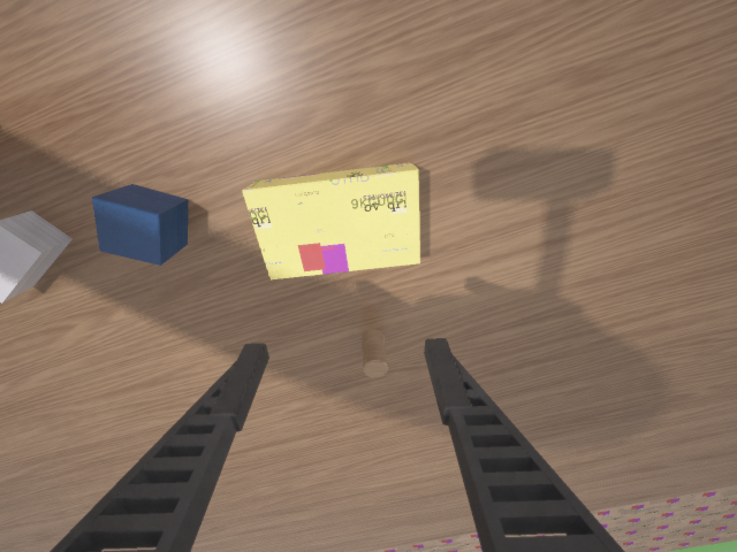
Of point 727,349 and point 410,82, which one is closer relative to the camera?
point 410,82

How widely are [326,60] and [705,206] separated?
1.007 feet

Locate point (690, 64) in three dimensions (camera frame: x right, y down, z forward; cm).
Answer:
(20.3, -13.3, 18.3)

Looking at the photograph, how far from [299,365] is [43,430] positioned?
0.326 m

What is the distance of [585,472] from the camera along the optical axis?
42.9 centimetres

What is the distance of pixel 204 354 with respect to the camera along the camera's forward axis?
0.953 feet

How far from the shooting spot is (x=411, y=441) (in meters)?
0.375

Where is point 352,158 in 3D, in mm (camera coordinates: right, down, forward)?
(-11, -83, 204)

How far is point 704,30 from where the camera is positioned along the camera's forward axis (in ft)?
0.573

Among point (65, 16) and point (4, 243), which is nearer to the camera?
point (65, 16)

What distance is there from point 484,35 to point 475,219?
115 mm

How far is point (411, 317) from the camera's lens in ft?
0.905

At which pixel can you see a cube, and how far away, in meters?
[141, 223], 0.184 meters

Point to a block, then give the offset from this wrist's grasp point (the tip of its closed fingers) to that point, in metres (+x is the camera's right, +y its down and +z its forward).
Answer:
[27, 252], offset (-0.229, -0.051, 0.066)

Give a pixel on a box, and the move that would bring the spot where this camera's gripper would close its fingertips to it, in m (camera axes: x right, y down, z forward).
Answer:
[337, 220], offset (-0.010, -0.072, 0.058)

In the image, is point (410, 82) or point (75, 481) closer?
point (410, 82)

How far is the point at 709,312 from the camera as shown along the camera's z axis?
284mm

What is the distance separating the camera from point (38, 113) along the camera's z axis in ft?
0.606

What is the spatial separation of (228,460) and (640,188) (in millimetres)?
527

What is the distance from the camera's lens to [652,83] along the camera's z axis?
0.187m
